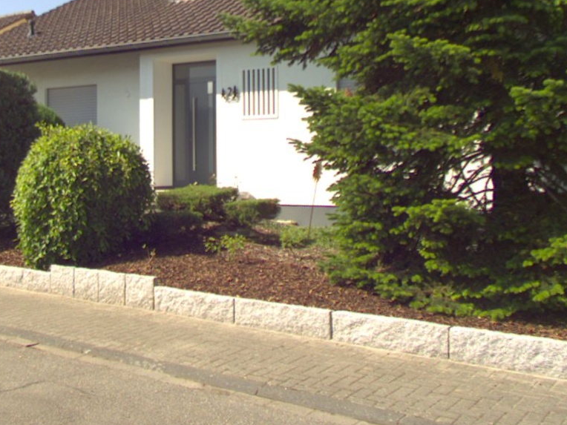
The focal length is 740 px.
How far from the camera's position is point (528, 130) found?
6.52 metres

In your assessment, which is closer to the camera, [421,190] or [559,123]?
[559,123]

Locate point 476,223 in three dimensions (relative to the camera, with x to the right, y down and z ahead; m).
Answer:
(1.65, 0.08, 7.02)

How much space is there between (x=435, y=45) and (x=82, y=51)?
9.31m

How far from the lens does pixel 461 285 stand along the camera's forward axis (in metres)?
7.11

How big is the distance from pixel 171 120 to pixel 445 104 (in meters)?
8.72

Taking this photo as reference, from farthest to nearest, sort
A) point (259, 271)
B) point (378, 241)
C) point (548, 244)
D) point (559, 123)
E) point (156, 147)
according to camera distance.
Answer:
point (156, 147) → point (259, 271) → point (378, 241) → point (548, 244) → point (559, 123)

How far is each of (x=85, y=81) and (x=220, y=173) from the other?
411 centimetres

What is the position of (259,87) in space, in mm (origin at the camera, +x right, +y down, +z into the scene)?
(-437, -2106, 12961)

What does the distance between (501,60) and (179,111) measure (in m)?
9.00

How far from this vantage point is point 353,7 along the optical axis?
7.29m

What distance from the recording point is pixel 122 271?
8.60m

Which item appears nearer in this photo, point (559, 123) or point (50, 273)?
point (559, 123)

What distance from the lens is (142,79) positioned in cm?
1384

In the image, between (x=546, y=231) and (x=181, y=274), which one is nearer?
(x=546, y=231)

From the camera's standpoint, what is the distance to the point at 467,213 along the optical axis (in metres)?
6.80

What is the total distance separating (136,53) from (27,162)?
14.6ft

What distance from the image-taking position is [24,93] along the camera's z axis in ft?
36.9

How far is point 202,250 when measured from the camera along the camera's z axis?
32.3ft

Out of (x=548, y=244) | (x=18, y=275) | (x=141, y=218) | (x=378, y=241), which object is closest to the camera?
(x=548, y=244)

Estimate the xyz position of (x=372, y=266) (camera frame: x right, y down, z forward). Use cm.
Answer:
(84, 51, 770)

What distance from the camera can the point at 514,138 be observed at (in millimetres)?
6456

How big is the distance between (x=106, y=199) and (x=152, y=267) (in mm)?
1287
